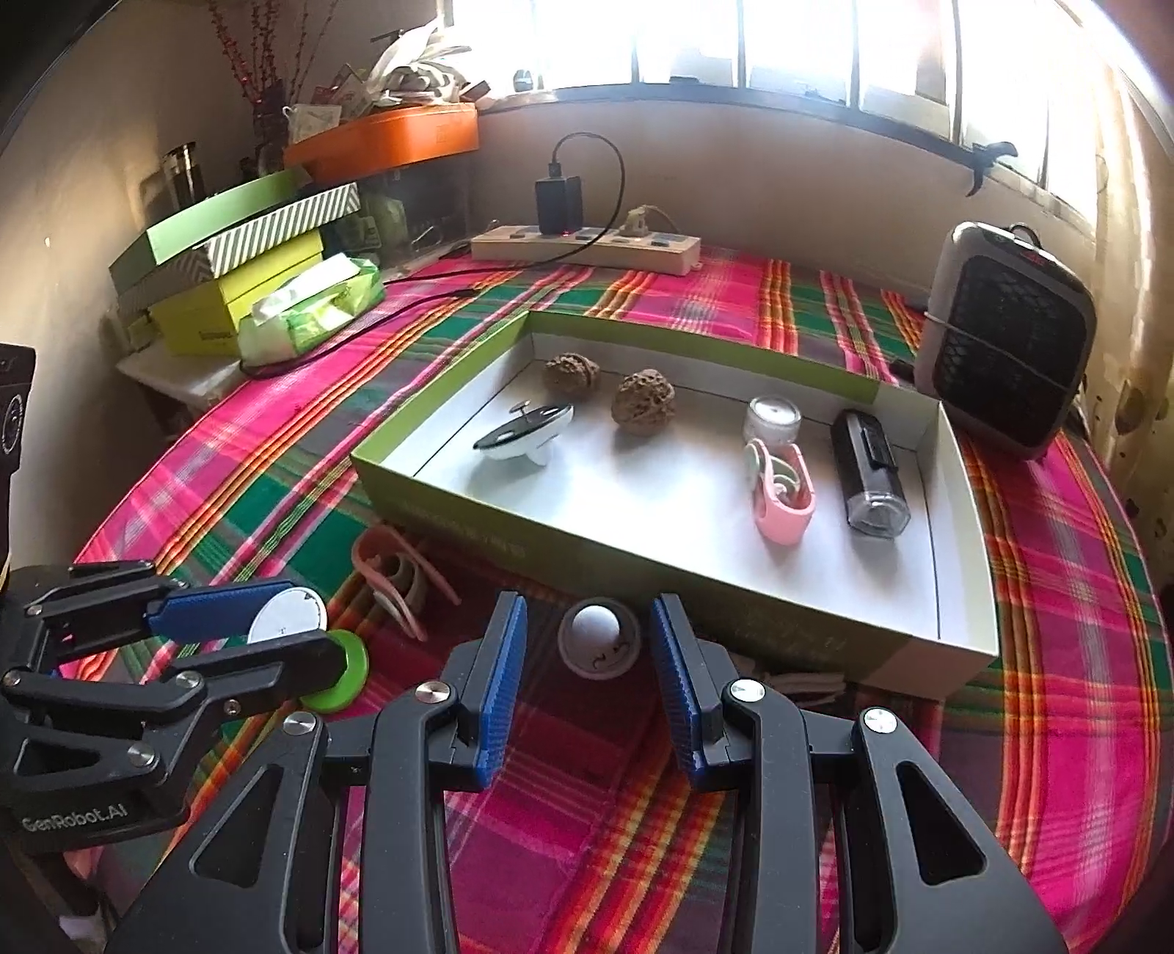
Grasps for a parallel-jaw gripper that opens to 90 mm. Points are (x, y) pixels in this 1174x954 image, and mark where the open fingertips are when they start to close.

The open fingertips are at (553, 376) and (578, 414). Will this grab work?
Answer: Yes

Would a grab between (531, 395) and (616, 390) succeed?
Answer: Yes

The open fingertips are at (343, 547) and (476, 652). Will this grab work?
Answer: Yes

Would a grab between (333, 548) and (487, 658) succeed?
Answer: Yes

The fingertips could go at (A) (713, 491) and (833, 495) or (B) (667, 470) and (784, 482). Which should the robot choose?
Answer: A

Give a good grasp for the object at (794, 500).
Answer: [[728, 493], [822, 496]]

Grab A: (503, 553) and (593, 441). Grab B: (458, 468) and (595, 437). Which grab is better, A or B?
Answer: B

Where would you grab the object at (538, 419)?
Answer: [[457, 483], [597, 430]]

